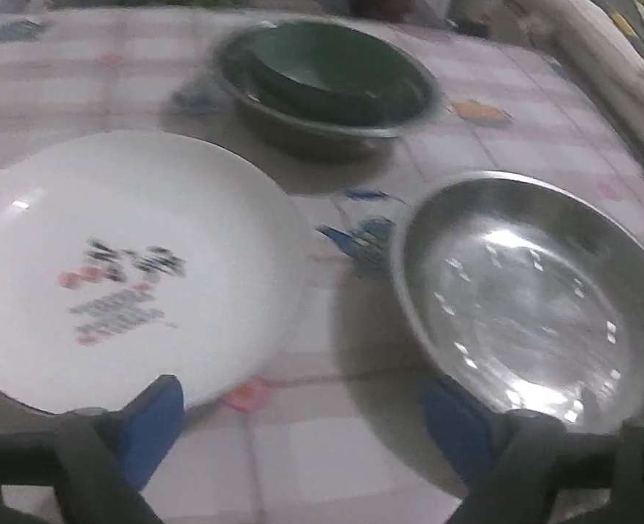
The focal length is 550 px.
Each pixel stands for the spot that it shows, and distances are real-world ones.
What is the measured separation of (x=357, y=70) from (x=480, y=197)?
143mm

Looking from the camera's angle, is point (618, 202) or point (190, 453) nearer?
point (190, 453)

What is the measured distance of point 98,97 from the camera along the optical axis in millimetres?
380

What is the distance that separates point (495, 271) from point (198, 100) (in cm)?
25.0

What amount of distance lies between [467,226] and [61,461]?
0.296 meters

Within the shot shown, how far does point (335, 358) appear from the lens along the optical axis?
26.3cm

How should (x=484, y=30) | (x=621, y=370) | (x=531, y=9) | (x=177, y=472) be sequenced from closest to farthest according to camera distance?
(x=177, y=472), (x=621, y=370), (x=531, y=9), (x=484, y=30)

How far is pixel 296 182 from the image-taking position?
1.147ft

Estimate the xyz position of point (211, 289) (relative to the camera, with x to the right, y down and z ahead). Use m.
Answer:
(-0.057, 0.014, 0.276)

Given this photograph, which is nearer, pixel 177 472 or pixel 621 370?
pixel 177 472

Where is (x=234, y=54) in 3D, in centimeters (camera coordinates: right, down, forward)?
(-6.2, -14.8, 36.6)

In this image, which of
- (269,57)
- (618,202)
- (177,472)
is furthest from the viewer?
(618,202)

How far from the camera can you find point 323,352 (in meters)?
0.264

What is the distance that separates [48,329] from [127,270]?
5.3cm

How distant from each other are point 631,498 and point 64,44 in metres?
0.520

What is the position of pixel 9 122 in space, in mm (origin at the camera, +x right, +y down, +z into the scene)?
(-226, -101, 339)

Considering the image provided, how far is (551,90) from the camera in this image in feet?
1.862

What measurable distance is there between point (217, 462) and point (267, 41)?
289 mm

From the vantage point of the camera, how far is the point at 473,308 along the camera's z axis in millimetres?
301

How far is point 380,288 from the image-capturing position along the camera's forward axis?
302 millimetres

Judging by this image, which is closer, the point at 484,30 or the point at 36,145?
the point at 36,145

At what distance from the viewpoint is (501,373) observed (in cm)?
27.3

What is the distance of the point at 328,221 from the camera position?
1.087 feet
